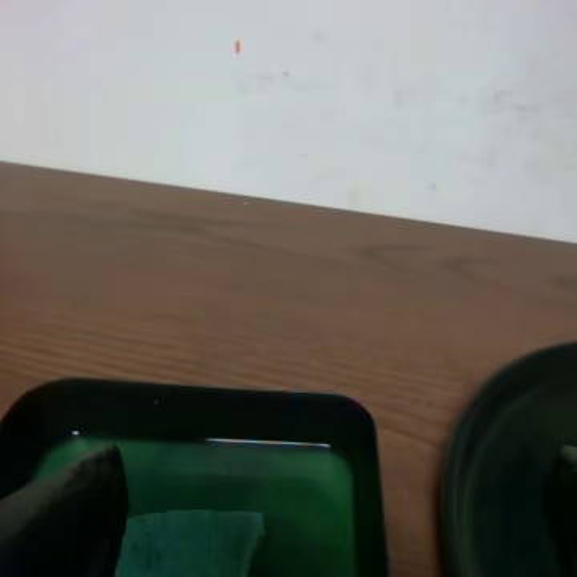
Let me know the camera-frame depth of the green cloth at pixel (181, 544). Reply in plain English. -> The camera sees the green cloth at pixel (181, 544) at a depth of 24.0 centimetres.
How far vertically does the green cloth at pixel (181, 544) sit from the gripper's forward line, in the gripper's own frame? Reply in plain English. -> Relative to where the jaws point in the wrist view, the green cloth at pixel (181, 544) is 13.9 centimetres down.
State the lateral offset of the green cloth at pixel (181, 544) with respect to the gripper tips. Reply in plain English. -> The left/right displacement of the green cloth at pixel (181, 544) relative to the tool tip is 7.1 centimetres to the left.
